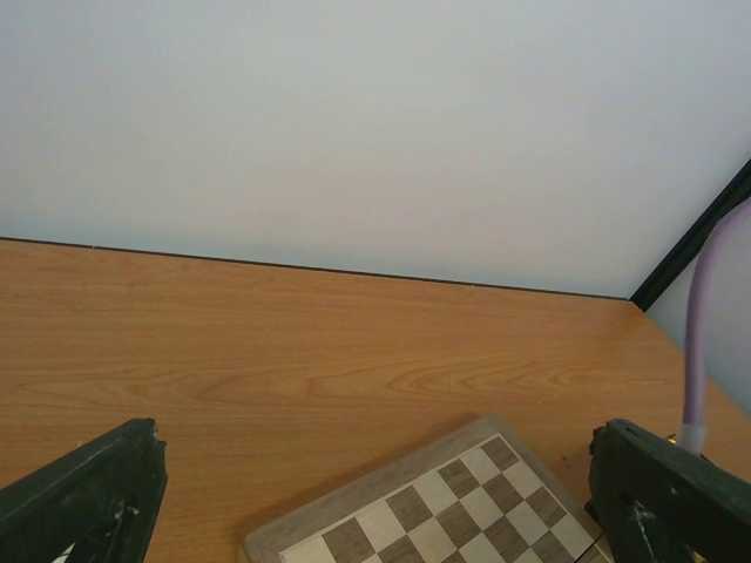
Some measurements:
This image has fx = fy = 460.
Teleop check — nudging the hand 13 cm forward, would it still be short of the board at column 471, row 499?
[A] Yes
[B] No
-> A
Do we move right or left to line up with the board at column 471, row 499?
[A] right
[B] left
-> A
